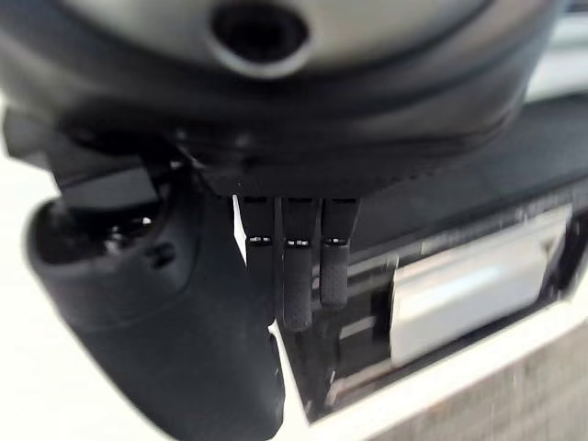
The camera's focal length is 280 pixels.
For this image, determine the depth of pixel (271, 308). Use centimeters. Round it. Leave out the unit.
13

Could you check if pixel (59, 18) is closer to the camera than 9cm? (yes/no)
Yes

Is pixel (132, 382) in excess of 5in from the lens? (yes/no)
No

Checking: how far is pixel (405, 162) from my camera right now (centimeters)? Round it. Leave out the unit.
6

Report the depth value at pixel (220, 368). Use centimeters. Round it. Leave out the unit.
7

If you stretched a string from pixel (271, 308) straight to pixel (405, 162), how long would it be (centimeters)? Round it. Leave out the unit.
9

